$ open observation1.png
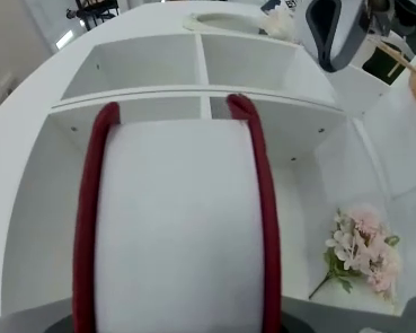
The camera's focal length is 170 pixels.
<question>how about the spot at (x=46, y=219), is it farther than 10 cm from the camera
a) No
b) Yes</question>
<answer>b</answer>
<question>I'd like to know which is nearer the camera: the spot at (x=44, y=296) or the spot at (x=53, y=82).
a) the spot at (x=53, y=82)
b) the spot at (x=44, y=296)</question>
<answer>b</answer>
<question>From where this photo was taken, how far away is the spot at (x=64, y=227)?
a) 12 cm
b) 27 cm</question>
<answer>b</answer>
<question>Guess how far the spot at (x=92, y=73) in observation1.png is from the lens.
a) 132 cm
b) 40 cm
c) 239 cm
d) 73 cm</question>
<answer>b</answer>
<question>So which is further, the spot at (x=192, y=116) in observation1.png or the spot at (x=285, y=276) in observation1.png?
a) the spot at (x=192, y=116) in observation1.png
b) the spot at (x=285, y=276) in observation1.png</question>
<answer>b</answer>
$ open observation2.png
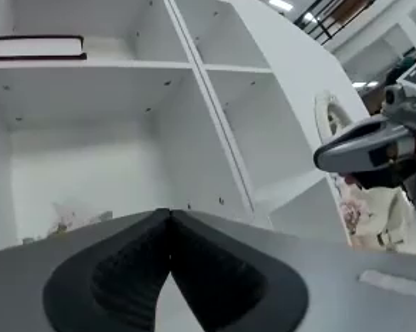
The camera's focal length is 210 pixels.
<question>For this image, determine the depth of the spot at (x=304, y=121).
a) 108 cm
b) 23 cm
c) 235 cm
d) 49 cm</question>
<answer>a</answer>
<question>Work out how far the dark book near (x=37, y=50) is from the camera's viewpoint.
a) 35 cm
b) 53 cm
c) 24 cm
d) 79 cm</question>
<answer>c</answer>
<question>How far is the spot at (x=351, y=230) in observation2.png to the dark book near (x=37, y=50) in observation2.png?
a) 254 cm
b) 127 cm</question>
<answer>b</answer>
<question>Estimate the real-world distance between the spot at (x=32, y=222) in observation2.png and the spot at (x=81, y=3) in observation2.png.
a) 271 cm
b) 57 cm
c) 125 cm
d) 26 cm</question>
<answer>b</answer>
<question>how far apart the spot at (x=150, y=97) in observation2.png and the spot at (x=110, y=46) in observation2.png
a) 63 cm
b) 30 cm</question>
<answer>b</answer>
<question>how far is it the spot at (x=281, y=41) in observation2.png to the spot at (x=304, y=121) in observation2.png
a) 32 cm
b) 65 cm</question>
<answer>b</answer>
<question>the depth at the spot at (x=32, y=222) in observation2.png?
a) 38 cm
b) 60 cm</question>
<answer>a</answer>
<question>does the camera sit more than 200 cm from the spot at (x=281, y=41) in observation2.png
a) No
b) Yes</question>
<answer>a</answer>
